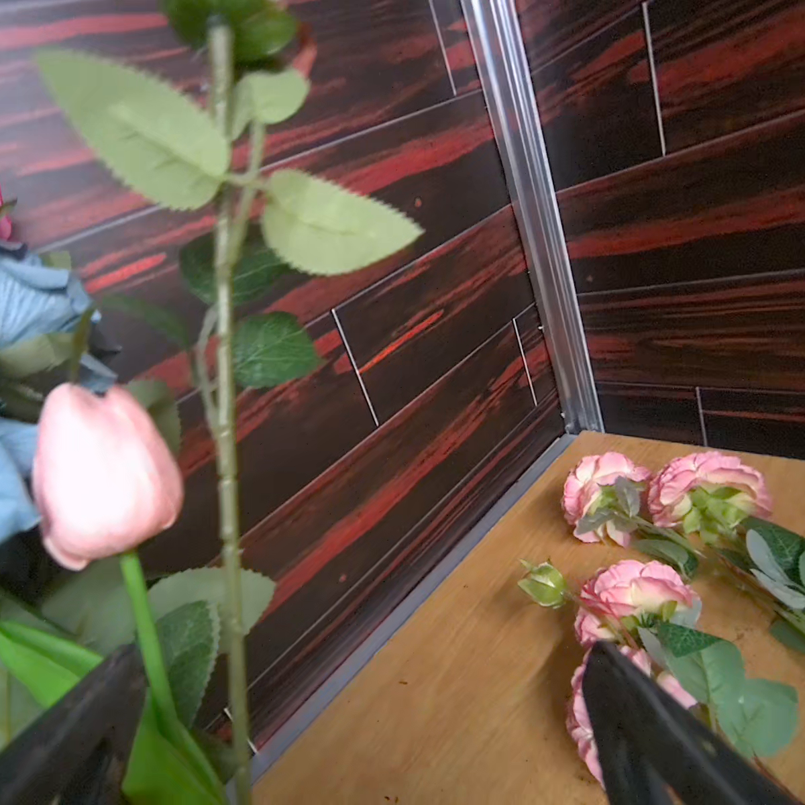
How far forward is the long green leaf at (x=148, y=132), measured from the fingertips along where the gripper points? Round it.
About 7 centimeters, forward only.
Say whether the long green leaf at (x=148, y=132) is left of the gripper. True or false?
True.
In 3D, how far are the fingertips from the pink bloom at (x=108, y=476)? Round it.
The pink bloom at (x=108, y=476) is 7 centimeters away.
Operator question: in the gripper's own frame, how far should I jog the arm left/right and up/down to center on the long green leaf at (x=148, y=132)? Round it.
Shift 5 centimeters to the left and 10 centimeters up.
